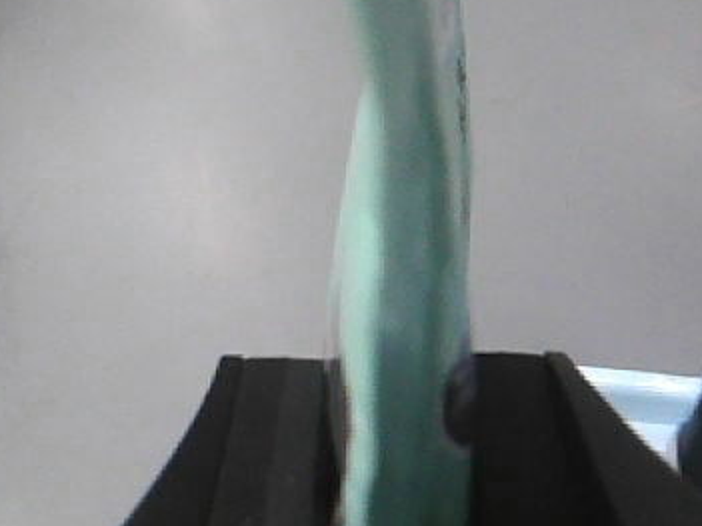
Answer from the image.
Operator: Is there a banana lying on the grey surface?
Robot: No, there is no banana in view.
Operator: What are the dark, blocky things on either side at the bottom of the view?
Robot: Gripper fingers
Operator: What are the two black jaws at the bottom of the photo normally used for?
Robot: Gripping and holding objects
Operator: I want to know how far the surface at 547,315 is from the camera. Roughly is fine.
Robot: 1.3 meters
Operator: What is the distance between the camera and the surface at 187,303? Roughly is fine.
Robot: 1.4 meters
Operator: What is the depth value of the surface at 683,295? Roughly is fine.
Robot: 1.3 meters
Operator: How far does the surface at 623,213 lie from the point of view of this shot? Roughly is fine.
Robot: 1.4 meters
